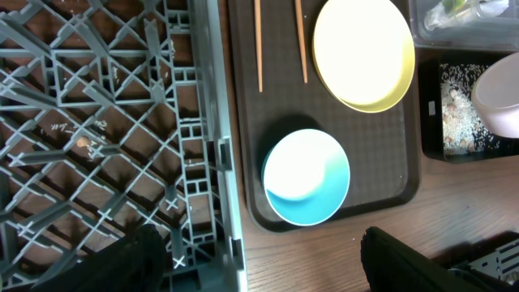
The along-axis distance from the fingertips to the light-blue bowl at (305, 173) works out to 24.6 cm.
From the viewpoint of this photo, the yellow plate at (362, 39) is 40.6 cm away.
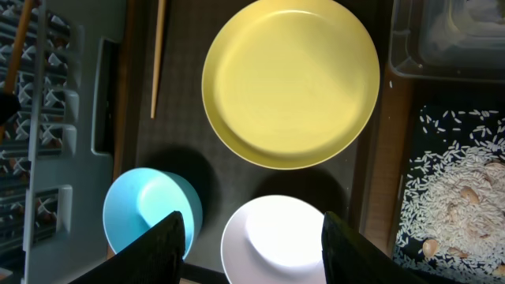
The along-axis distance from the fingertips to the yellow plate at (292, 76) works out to 21.4 cm.
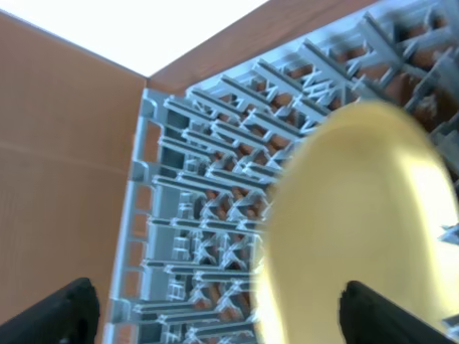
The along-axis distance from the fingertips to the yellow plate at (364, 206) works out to 11.3 cm.
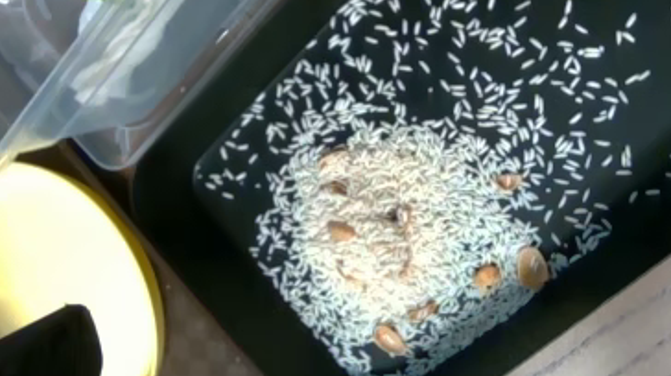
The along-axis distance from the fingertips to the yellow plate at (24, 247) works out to 23.2 cm.
